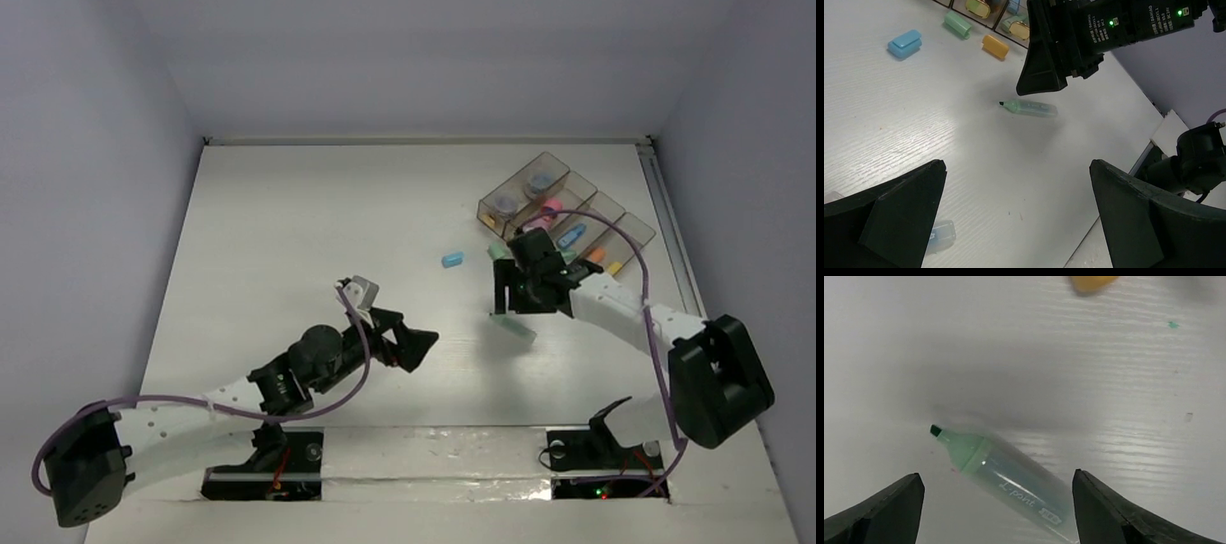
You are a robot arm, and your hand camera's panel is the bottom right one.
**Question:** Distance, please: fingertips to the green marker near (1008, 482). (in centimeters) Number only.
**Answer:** 3.8

